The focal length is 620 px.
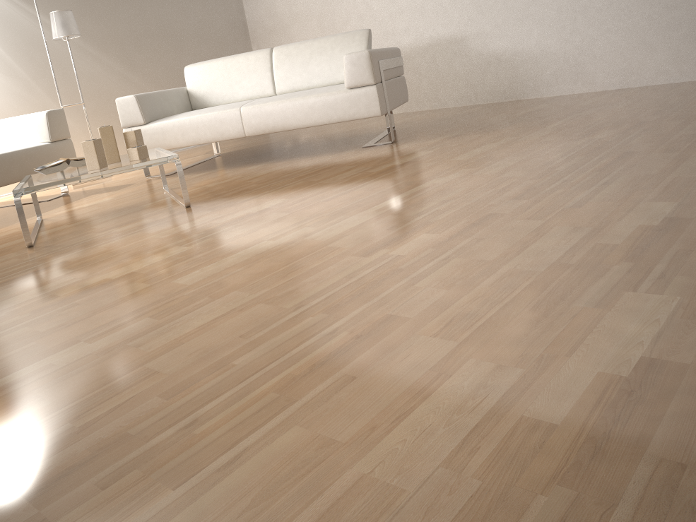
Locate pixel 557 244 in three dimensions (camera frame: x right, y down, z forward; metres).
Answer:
(0.50, -0.04, 1.49)

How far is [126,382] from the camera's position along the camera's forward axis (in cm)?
121

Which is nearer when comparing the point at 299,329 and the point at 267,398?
the point at 267,398

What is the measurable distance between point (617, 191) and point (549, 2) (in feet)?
10.2

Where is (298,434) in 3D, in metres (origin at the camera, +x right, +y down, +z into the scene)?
(-0.07, 0.24, 0.94)

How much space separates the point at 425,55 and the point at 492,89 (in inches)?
27.6

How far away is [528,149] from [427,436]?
6.85 ft

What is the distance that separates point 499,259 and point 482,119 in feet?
9.19

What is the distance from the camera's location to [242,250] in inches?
77.2

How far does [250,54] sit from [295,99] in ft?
3.08

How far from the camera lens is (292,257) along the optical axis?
179 cm

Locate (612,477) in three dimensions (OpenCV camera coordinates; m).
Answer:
(0.30, 0.24, 0.74)

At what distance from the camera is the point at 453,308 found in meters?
1.25

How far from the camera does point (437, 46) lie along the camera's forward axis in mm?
5071

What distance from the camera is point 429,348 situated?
111 cm

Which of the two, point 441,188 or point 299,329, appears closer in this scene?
point 299,329

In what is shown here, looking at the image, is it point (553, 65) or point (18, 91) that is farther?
point (18, 91)

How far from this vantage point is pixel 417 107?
17.8 feet

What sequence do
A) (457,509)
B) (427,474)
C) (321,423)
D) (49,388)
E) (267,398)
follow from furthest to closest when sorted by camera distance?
(49,388) > (267,398) > (321,423) > (427,474) > (457,509)

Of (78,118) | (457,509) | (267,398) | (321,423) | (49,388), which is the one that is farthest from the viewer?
(78,118)

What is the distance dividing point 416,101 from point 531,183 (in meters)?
3.50

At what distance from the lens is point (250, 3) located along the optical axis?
632 centimetres

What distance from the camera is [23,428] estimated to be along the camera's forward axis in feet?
3.65
